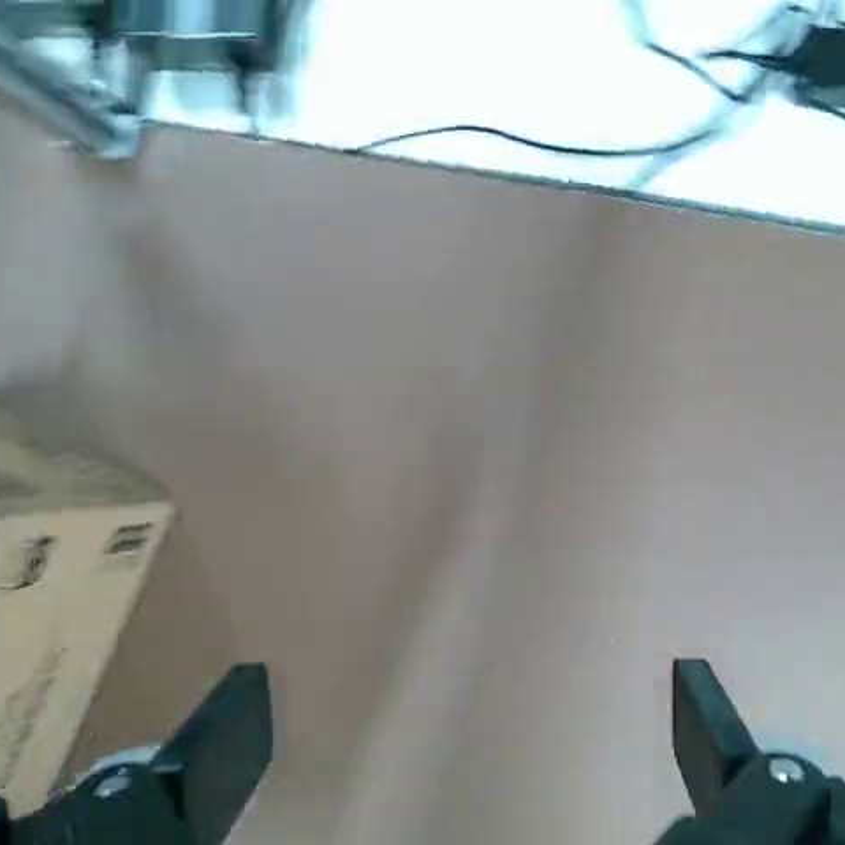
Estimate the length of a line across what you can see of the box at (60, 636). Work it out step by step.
Physical size ≈ 29.2 cm
Edges: (60, 439), (60, 770)
Size in the image = 770 - 439 = 331 px
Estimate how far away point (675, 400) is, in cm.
57.2
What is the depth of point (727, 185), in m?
0.581
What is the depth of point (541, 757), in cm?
56.4
